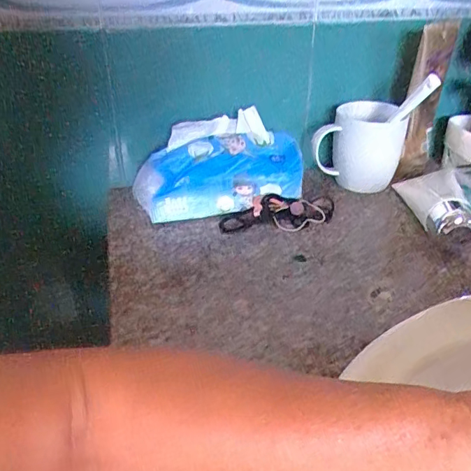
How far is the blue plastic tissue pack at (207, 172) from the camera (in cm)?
56.5
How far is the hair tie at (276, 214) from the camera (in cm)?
55.6
